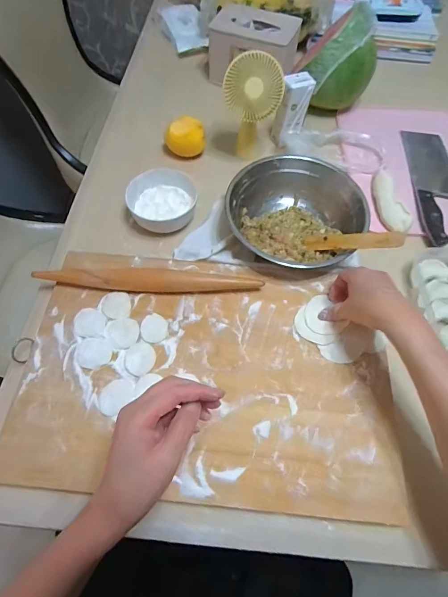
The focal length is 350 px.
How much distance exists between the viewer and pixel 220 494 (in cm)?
38.7

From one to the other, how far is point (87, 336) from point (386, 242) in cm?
40.7

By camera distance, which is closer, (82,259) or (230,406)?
(230,406)

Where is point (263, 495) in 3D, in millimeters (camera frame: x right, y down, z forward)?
(43, 217, 386)

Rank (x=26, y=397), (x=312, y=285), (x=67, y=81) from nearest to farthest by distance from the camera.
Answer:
(x=26, y=397) → (x=312, y=285) → (x=67, y=81)

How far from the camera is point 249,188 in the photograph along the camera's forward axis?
0.56 metres

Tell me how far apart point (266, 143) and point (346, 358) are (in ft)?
1.47

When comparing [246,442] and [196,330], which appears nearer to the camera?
[246,442]

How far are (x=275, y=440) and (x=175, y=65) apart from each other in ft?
2.66

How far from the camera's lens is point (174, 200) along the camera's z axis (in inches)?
23.60

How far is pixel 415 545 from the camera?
0.37 m

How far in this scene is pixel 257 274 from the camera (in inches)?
20.33

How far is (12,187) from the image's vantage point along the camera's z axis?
106.6cm

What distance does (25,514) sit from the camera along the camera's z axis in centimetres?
36.9

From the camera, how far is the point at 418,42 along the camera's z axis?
789 mm

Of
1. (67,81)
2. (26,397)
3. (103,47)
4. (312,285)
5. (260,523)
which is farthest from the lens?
(103,47)

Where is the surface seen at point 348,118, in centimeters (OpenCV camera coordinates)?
(25.4, -36.7, 71.5)

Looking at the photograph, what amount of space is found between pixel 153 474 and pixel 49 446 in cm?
19.8

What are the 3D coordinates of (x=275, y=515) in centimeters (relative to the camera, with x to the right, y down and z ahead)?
(5.6, 23.4, 38.0)

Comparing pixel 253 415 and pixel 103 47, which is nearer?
pixel 253 415

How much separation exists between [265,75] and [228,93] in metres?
0.06

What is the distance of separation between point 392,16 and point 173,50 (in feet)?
1.66

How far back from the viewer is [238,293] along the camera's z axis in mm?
503
